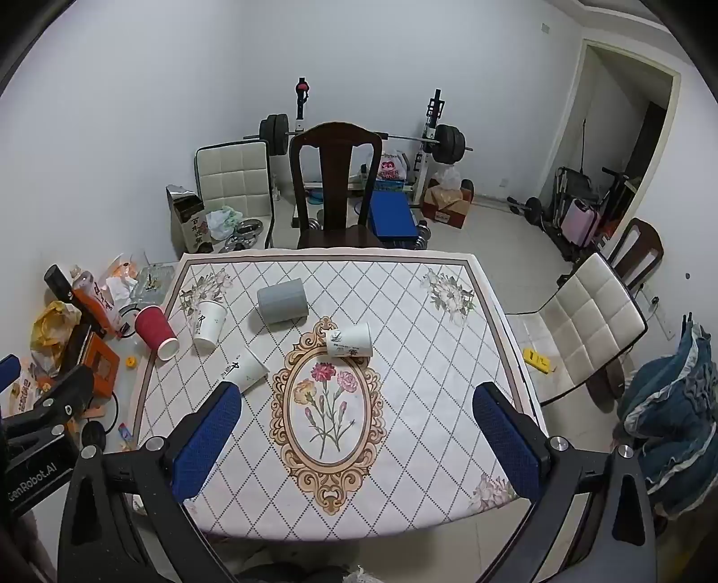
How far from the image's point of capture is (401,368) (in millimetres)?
547

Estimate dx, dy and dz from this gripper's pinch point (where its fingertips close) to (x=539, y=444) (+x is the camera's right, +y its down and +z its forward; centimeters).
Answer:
(5.4, 0.6, -6.7)

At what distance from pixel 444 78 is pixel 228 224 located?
194.8 cm

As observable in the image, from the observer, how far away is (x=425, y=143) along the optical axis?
5.896ft

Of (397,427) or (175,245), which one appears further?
(175,245)

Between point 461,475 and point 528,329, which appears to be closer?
point 461,475

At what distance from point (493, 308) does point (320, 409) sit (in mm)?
499

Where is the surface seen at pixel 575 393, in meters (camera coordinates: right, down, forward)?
(1.246, 0.511, 1.149)

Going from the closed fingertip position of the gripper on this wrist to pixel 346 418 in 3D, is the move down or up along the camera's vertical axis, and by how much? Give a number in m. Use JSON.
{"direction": "down", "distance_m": 0.171}

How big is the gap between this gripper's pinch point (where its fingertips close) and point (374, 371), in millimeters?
421

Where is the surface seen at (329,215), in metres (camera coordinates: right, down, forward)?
(-0.131, -0.428, 1.273)

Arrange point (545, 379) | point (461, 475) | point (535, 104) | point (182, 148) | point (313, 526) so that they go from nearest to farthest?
1. point (313, 526)
2. point (461, 475)
3. point (545, 379)
4. point (182, 148)
5. point (535, 104)

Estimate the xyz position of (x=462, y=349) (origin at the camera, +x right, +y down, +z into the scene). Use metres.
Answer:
(0.238, 0.101, 0.584)

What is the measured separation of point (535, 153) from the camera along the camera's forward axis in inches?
80.16

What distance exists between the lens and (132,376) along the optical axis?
464mm

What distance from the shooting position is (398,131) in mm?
1936

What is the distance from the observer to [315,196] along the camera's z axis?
87.54 inches

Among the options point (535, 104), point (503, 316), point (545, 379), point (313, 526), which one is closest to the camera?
point (313, 526)

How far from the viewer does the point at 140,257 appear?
0.629m

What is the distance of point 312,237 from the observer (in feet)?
4.363

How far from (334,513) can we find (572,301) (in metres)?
1.101

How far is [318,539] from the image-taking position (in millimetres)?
328

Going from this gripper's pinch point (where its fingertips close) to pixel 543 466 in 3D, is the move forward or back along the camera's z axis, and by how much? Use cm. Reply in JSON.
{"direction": "back", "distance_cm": 7.5}

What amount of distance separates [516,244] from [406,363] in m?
2.124

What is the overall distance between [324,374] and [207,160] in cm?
124.9

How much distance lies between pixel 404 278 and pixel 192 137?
49.77 inches
